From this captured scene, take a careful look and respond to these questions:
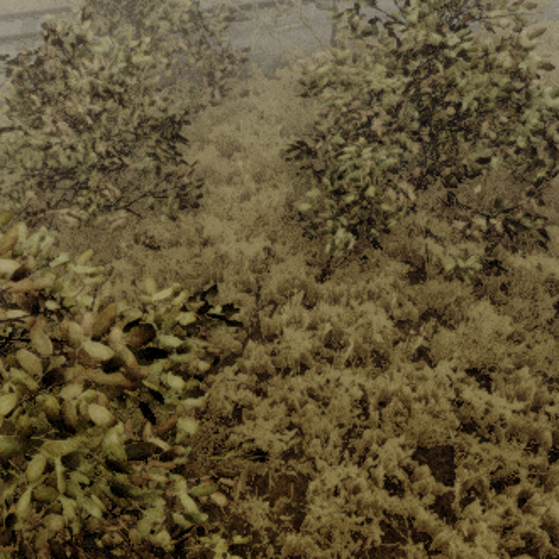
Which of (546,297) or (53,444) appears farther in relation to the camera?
(546,297)

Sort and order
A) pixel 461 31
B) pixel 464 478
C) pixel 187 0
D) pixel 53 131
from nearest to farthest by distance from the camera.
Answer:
1. pixel 464 478
2. pixel 461 31
3. pixel 53 131
4. pixel 187 0

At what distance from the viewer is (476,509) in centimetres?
526

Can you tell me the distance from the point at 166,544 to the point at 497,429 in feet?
13.5

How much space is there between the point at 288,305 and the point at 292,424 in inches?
56.2

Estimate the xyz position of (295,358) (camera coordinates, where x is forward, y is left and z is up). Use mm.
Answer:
(6368, -142, -897)

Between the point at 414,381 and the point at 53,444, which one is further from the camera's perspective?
the point at 414,381

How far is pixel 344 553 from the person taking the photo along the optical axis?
495cm

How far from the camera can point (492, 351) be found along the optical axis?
645 cm

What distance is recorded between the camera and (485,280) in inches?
290

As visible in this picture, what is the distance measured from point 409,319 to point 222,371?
2.46 metres

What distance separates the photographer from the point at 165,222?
25.1 ft

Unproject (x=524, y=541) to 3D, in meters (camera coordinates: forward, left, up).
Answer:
(4.91, -1.96, -2.14)

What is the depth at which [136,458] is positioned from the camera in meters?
2.41

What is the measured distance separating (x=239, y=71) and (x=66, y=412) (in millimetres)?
9883

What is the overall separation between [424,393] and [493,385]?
0.69 meters

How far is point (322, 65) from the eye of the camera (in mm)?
6610

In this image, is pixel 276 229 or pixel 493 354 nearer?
pixel 493 354

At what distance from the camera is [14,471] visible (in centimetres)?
264

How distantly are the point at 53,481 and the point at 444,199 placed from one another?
7.25 m

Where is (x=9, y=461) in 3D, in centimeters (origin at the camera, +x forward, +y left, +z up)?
(247, 130, -87)

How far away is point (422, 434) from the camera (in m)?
5.69

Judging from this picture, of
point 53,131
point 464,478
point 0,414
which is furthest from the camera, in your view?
point 53,131
